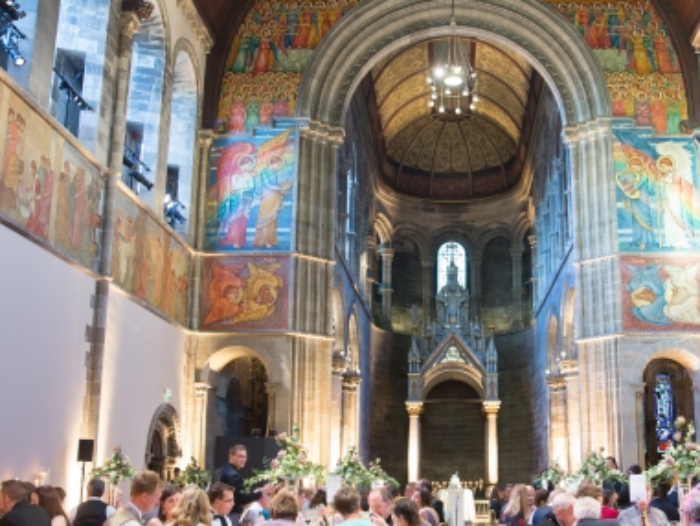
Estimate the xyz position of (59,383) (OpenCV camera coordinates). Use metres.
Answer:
(-3.75, 1.58, 12.20)

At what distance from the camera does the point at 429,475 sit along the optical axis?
2903 cm

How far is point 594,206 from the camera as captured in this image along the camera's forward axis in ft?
60.3

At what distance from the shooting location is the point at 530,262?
103ft

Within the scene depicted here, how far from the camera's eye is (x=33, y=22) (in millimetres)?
11899

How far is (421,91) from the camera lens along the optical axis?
2965cm

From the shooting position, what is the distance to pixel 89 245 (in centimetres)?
1338

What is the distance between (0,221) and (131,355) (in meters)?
4.46

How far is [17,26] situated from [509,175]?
2217cm

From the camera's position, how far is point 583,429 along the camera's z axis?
18.1m

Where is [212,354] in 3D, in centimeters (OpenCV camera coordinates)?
(-265, 178, 1790)

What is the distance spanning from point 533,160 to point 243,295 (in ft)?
44.1

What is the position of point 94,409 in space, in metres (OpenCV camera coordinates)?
(-3.56, 2.07, 13.09)

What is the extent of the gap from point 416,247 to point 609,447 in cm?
1596

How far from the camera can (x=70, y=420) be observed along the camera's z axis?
12.5 m

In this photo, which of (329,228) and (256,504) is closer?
(256,504)

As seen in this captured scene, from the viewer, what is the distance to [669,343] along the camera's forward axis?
56.4 feet

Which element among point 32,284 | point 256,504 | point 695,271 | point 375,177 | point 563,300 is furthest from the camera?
point 375,177

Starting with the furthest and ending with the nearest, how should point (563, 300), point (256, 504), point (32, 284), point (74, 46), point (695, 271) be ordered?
point (563, 300)
point (695, 271)
point (74, 46)
point (32, 284)
point (256, 504)

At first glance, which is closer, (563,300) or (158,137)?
(158,137)

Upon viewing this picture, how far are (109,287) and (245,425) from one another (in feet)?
35.8

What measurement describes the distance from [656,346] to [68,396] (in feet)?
35.7
